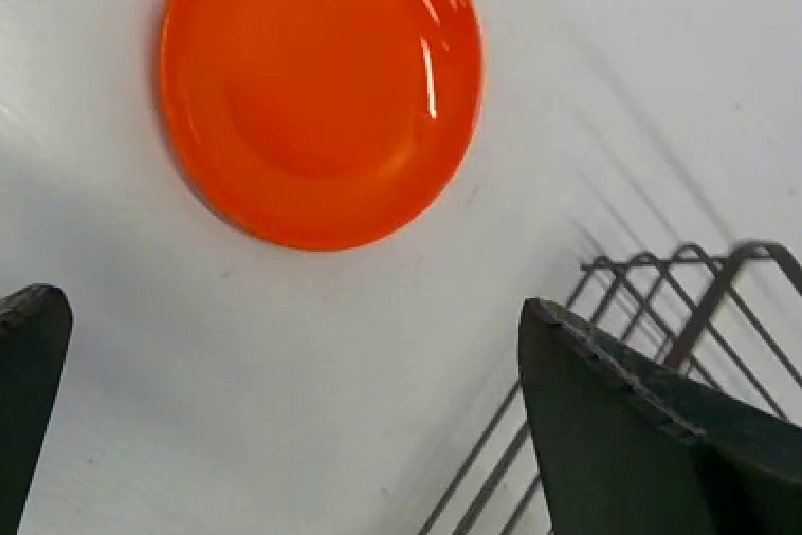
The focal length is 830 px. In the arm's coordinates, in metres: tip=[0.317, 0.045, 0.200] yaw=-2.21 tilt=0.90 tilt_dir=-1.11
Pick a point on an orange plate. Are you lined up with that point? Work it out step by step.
Orange plate: pixel (318, 68)
Where the gripper would land, going straight down: (57, 213)
Gap right in the image ~ 0.109 m
Gap up in the image ~ 0.058 m
Image right, in the arm's axes = (cos(yaw), sin(yaw)) = (cos(-2.21), sin(-2.21)) = (-0.597, -0.803)
Image up, in the arm's axes = (-sin(yaw), cos(yaw)) = (0.803, -0.597)
Move = gap right * image right + gap up * image up = 0.109 * (-0.597, -0.803) + 0.058 * (0.803, -0.597) = (-0.018, -0.122) m
Target = tip + move = (0.317, 0.045) + (-0.018, -0.122) = (0.299, -0.077) m
Length of the move = sqrt((-0.018)**2 + (-0.122)**2) = 0.123 m
Lined up (within 0.02 m)? 0.123 >= 0.02, so no
